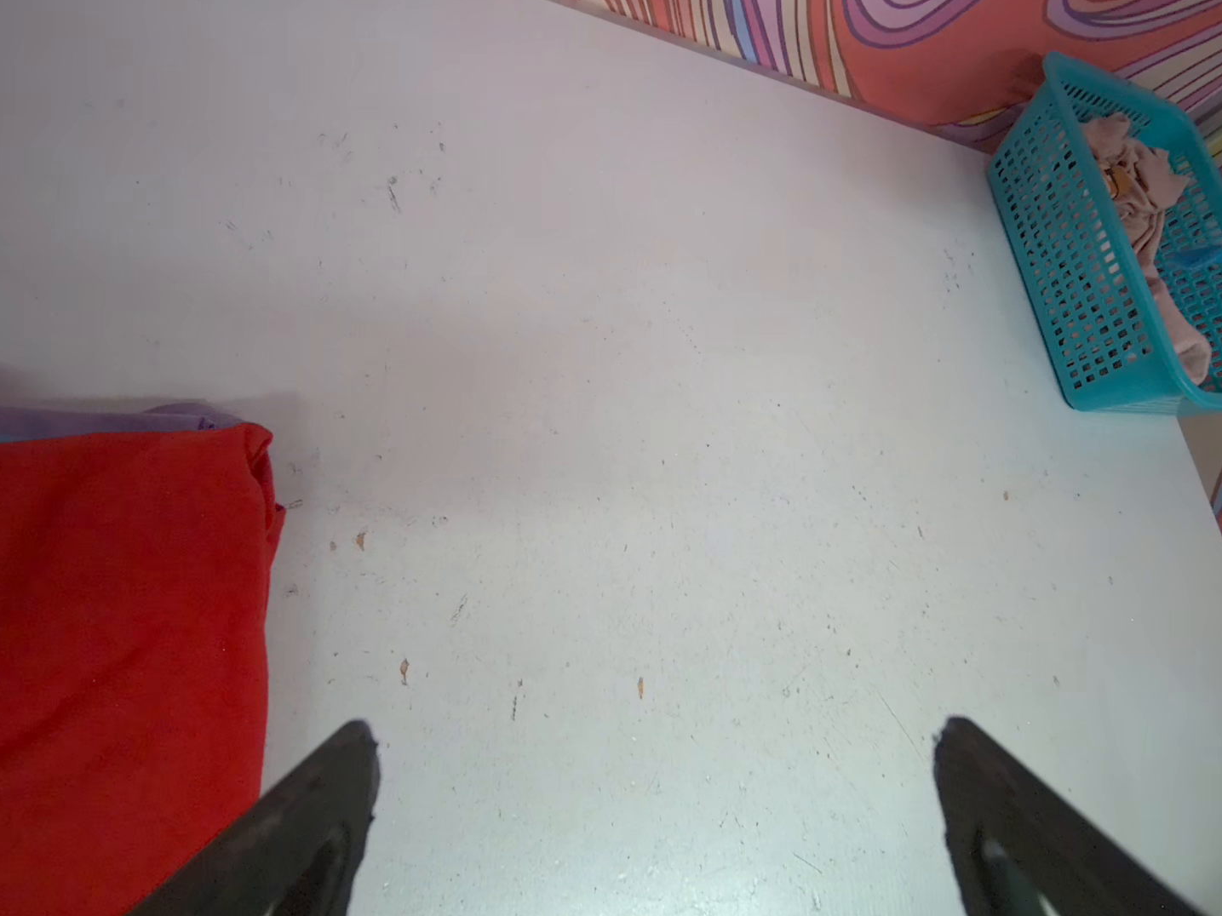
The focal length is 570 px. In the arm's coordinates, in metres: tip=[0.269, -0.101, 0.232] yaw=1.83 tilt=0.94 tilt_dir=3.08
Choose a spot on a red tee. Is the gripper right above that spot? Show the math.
Red tee: at (43, 638)
Spot straight below the gripper: (473, 719)
Gap right in the picture: about -0.147 m
Gap up in the picture: about 0.028 m
Picture right, in the arm's axes = (cos(yaw), sin(yaw)) = (cos(1.83), sin(1.83)) = (-0.256, 0.967)
Picture up, in the arm's axes = (-sin(yaw), cos(yaw)) = (-0.967, -0.256)
Move = gap right * picture right + gap up * picture up = -0.147 * (-0.256, 0.967) + 0.028 * (-0.967, -0.256) = (0.011, -0.149) m
New position = tip + move = (0.269, -0.101) + (0.011, -0.149) = (0.280, -0.250) m
Distance to move = sqrt(0.011^2 + (-0.149)^2) = 0.149 m
Lined up (within 0.02 m)? 0.149 >= 0.02, so no
